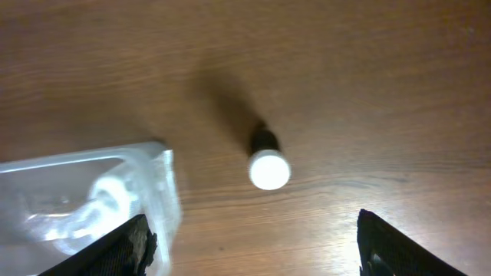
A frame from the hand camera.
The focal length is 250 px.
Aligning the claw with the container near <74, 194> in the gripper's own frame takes 22.3 centimeters left and 13.1 centimeters down.
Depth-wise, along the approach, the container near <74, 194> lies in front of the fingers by 18.9 centimeters.
